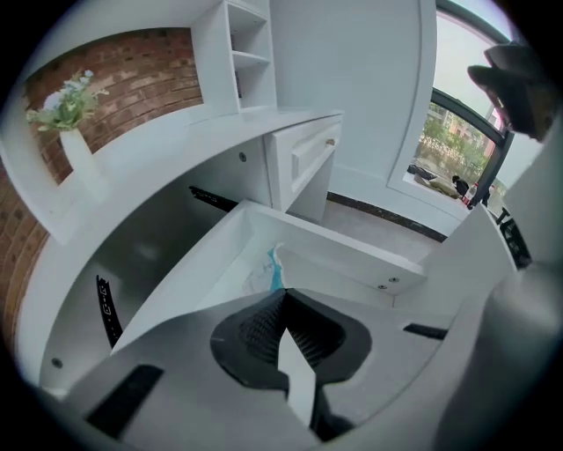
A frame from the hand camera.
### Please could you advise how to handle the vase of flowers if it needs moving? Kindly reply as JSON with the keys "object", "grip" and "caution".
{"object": "vase of flowers", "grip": "hold the body of the vase gently and keep it upright", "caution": "move slowly and avoid crushing the flowers or tipping the vase"}

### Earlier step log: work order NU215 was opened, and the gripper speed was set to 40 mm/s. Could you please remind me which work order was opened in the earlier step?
The work order opened was NU215.

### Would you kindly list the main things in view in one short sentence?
I can see a white desk with an open drawer, a white vase of flowers, some shelves, a window and a gripper.

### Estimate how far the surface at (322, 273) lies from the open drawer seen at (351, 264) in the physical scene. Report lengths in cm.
About 5.3 cm

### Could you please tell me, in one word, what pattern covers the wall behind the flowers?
Brick

